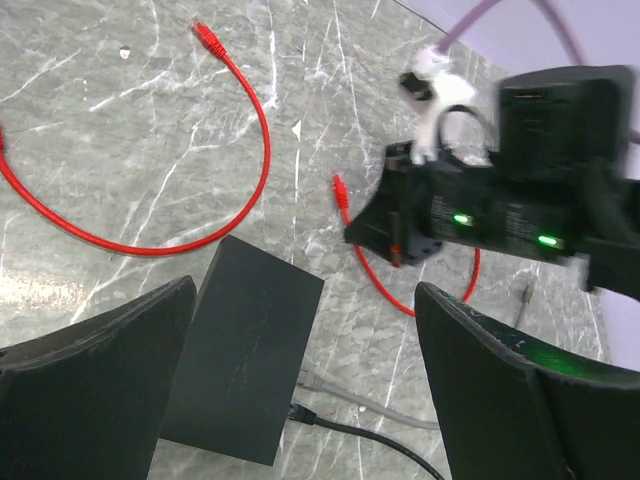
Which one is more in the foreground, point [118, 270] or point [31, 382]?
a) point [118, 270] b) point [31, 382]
b)

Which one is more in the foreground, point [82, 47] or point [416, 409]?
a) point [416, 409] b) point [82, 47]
b)

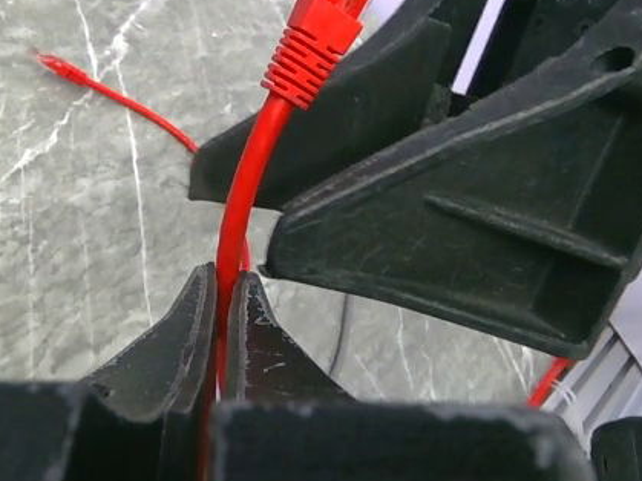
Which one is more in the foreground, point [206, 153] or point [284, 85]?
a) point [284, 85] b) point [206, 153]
a)

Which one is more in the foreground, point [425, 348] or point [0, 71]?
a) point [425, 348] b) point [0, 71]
b)

